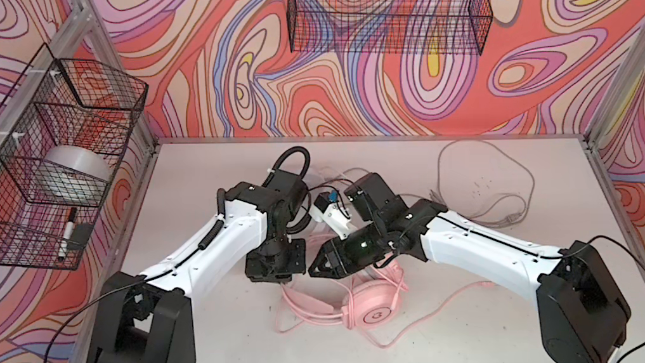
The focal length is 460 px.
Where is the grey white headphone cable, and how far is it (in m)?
(533, 189), 1.141 m
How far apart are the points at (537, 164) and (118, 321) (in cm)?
103.9
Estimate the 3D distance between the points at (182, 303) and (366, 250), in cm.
35.0
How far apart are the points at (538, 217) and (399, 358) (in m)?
0.479
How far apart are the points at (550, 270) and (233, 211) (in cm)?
39.3
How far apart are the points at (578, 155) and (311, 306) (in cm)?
84.2
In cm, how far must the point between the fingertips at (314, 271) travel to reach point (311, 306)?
6.7
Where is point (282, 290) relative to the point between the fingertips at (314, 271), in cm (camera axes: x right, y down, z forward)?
-5.6, 3.1, -2.0
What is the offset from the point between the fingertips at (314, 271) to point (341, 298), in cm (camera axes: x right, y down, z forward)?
4.9, 4.1, -3.6
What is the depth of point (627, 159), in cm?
115.2
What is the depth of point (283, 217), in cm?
66.9
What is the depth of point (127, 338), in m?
0.495
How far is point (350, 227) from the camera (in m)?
0.803
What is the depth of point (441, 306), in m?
0.944
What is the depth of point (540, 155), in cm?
122.4
